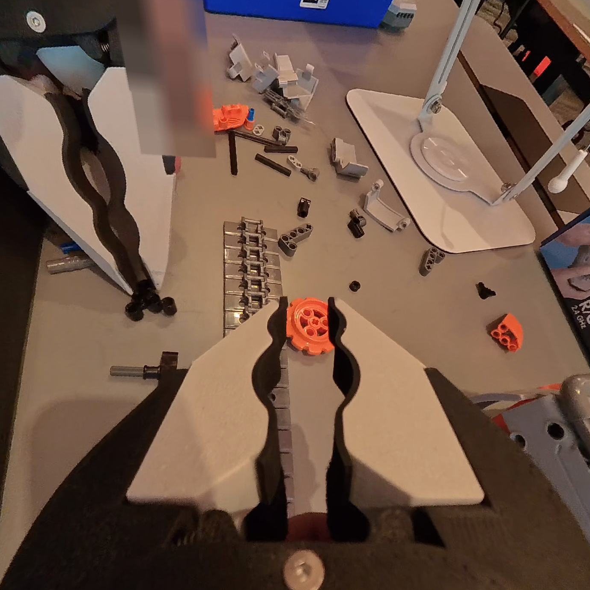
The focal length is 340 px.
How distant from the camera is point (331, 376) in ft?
0.703

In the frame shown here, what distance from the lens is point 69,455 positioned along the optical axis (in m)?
0.152

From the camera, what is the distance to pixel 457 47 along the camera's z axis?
36.4cm

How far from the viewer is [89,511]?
58 mm

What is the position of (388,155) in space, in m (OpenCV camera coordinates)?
(0.096, -0.137, 0.367)

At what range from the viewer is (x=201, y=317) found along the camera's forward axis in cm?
20.9

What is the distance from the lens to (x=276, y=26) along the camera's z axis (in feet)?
1.424

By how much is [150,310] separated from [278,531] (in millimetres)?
135

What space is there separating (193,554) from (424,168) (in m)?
0.392

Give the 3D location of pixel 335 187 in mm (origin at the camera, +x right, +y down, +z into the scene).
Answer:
(36, -91, 317)

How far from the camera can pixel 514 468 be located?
0.063m

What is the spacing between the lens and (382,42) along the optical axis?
519 millimetres

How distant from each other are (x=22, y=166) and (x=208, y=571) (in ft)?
0.600

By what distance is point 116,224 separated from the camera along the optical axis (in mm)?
225

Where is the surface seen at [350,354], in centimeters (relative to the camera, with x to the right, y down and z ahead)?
(1.6, 1.8, 9.8)
